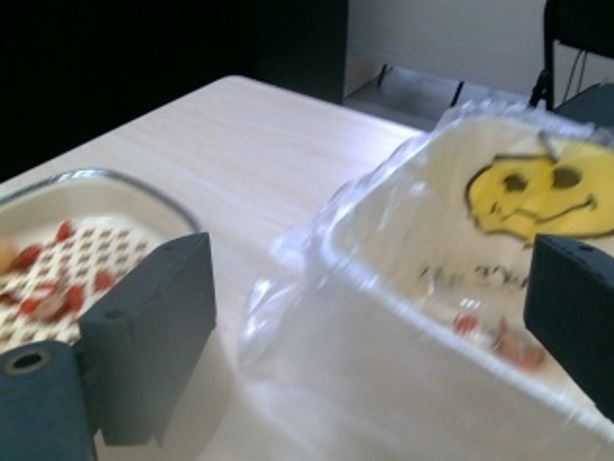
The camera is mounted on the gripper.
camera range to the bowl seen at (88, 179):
10.3 inches
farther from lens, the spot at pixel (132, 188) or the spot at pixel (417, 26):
The spot at pixel (417, 26)
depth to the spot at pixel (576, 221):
9.5 inches
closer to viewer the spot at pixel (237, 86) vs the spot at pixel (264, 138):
The spot at pixel (264, 138)
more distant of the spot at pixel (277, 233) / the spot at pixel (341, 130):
The spot at pixel (341, 130)
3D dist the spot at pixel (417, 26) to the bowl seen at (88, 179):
68.6 inches
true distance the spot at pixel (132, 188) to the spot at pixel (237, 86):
18.1 inches
